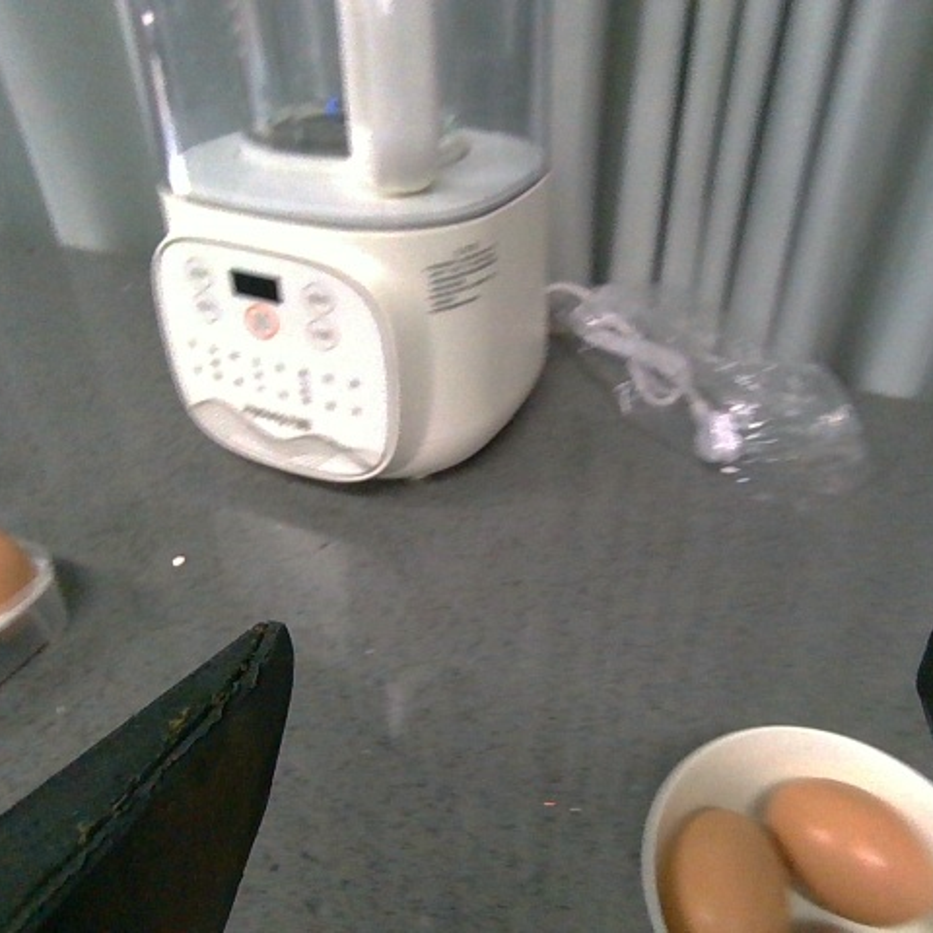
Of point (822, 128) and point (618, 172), point (822, 128) is higher.
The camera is thirty-one centimetres above the work surface.
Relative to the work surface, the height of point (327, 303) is fifteen centimetres.
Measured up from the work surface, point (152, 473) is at zero centimetres.
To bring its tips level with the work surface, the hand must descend twenty-three centimetres.
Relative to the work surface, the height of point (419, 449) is five centimetres.
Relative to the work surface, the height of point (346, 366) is twelve centimetres.
